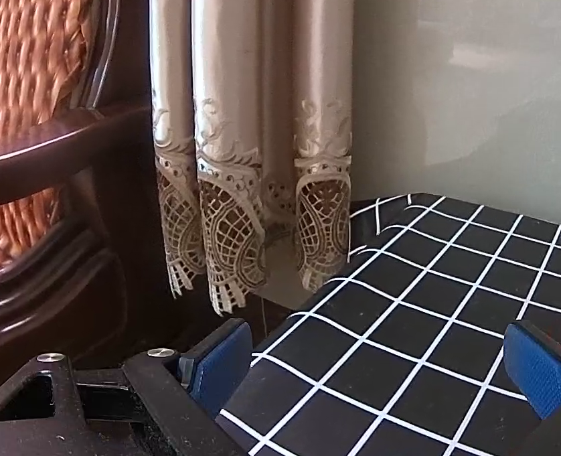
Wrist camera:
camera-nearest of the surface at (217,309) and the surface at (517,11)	The surface at (517,11)
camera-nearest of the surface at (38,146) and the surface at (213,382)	The surface at (213,382)
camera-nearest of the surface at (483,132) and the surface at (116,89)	The surface at (483,132)
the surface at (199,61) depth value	0.44 meters
